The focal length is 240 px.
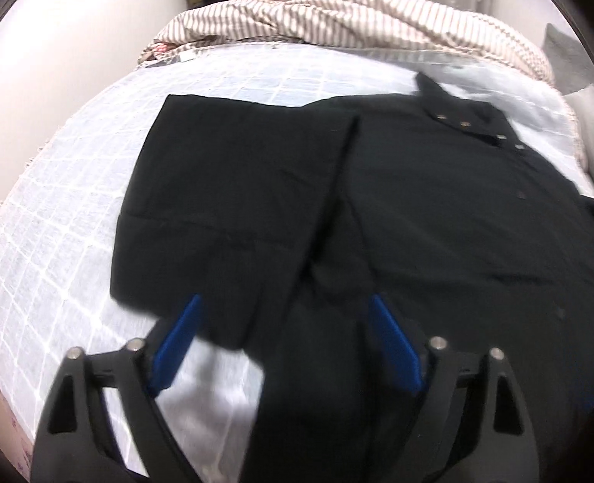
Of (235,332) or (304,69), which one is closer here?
(235,332)

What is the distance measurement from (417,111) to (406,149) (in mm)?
119

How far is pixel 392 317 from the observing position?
8.6cm

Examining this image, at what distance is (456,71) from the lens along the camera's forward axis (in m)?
0.395

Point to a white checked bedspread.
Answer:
[64, 206]

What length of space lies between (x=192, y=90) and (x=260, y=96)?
16.8cm

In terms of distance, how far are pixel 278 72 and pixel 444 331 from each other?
1.730 feet

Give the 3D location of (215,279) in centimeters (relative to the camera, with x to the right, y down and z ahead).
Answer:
(-5.0, 2.4, 13.9)

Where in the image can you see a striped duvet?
[352,25]

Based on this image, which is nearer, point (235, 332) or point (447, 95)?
point (235, 332)

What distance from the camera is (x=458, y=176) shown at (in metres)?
0.210

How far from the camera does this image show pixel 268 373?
4.78 inches

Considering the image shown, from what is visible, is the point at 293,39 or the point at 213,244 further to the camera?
the point at 293,39

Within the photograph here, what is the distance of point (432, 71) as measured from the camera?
0.431m

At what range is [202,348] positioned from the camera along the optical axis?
141 millimetres

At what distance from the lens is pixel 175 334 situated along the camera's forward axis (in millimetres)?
77

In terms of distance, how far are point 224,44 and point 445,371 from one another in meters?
0.883

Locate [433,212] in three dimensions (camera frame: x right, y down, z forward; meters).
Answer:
(0.117, -0.024, 0.178)

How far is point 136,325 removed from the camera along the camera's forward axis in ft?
0.482
